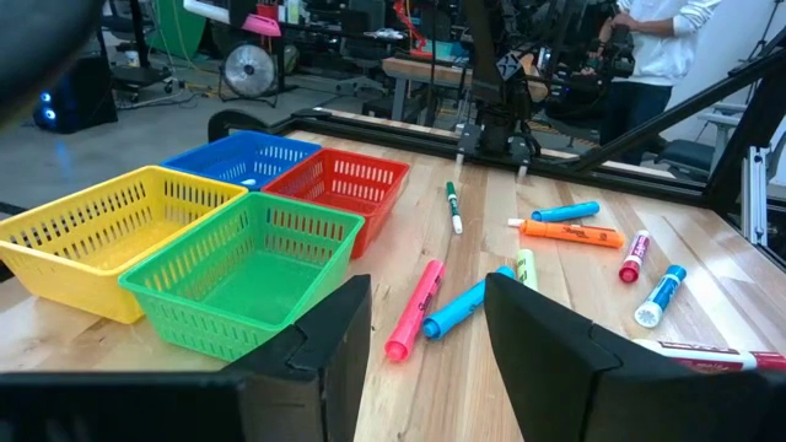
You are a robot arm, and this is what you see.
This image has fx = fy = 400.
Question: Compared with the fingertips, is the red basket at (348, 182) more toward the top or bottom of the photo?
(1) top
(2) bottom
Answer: (1)

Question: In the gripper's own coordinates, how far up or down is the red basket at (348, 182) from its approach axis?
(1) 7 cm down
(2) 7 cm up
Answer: (1)

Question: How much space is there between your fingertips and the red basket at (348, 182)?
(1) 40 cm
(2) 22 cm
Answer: (1)

